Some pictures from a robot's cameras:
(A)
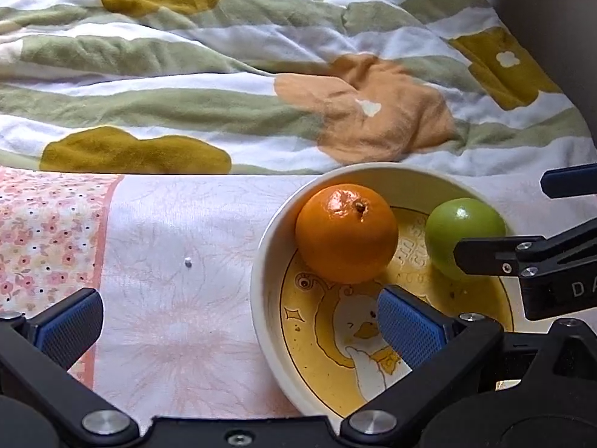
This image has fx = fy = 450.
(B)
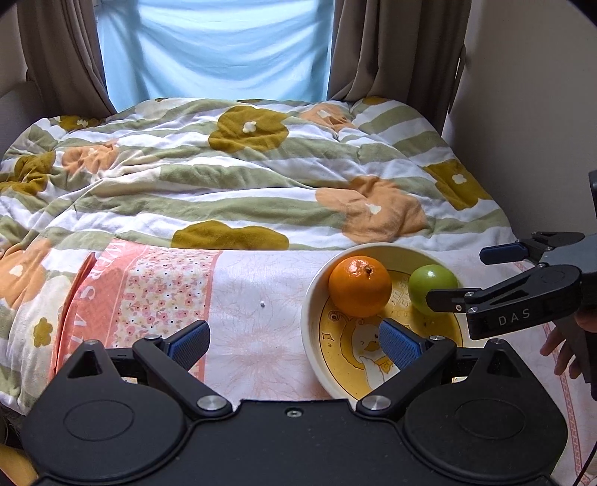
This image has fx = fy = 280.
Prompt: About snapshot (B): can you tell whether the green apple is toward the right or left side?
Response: right

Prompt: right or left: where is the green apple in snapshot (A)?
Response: right

